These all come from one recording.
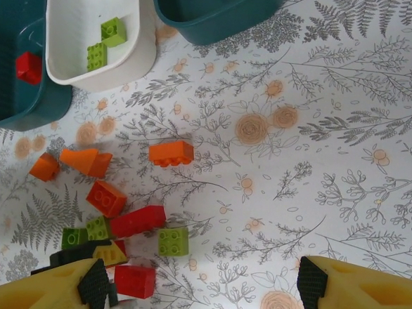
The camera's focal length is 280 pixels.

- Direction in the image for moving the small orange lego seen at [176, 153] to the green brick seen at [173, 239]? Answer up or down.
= down
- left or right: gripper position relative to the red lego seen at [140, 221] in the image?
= right
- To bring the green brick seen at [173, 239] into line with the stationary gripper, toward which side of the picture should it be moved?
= right
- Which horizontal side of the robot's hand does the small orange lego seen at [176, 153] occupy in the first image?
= left
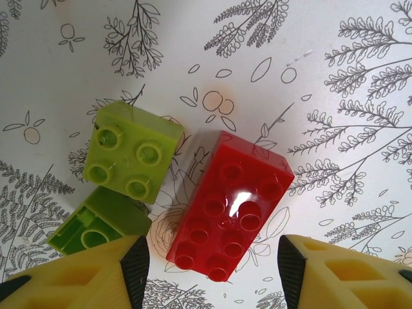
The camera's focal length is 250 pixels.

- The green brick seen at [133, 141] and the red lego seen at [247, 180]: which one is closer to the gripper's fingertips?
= red lego
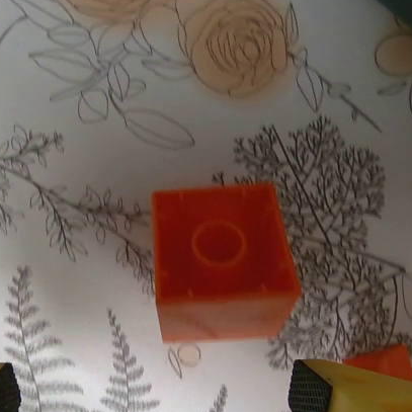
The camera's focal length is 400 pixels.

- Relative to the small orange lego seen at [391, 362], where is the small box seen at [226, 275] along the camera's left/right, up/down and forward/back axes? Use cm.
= left: 5.4; up: 2.9; back: 2.6
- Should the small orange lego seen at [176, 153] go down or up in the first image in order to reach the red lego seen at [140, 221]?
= down
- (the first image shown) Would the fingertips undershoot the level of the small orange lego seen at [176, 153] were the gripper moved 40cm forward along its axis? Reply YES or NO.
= NO
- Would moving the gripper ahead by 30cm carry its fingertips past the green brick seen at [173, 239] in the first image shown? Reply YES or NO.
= YES
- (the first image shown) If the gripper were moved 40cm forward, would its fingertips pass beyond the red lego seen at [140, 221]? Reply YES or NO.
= YES
